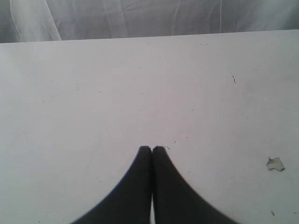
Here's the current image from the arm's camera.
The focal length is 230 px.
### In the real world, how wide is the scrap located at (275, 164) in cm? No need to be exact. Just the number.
2

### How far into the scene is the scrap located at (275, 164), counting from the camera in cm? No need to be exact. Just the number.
30

